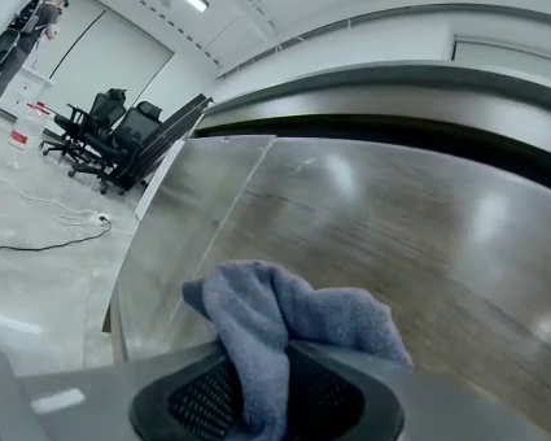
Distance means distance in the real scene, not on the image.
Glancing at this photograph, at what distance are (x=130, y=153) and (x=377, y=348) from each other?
252.1 centimetres

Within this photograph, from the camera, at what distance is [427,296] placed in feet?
0.244

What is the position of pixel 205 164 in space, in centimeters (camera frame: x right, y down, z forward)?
(-11.9, -9.9, 32.3)

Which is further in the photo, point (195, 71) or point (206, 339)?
point (195, 71)

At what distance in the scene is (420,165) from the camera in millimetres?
105

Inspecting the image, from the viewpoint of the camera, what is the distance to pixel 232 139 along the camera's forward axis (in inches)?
11.79

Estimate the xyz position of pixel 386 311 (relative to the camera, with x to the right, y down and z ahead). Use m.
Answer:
(0.057, 0.045, 0.084)

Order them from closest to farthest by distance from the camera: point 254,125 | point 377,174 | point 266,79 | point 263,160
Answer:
point 377,174, point 263,160, point 254,125, point 266,79

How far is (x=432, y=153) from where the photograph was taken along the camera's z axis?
10.2 cm

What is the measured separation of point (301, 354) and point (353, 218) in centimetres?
8.5

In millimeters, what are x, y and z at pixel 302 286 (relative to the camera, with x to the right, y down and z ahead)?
(15, 35, 100)

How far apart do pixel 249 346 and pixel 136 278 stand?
377 millimetres

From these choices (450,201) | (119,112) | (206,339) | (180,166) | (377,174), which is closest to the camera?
(450,201)

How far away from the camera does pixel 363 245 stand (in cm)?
10.7

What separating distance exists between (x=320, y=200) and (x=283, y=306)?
0.081 metres

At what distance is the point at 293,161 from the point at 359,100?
0.275 feet

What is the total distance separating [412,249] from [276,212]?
0.105 m

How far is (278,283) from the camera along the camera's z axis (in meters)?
0.102

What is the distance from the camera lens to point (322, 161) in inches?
6.24

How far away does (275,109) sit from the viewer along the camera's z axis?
24.8 cm

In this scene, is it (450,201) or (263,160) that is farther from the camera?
(263,160)

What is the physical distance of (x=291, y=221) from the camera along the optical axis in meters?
0.150
